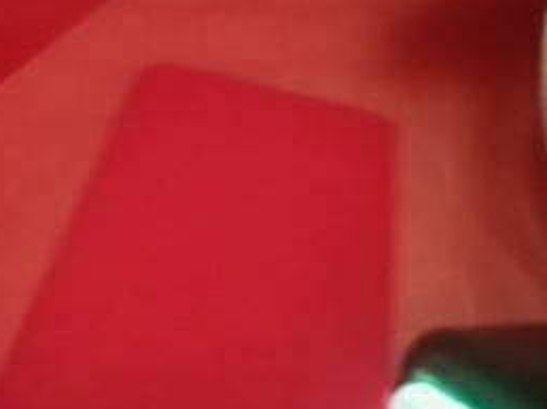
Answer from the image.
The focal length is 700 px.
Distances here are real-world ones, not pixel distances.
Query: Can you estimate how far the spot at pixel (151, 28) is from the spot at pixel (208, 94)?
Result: 15 mm
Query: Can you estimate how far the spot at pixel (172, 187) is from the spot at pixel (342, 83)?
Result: 27 mm
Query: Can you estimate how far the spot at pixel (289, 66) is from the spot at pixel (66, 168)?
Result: 29 mm
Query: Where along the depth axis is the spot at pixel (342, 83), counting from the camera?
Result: 83 mm
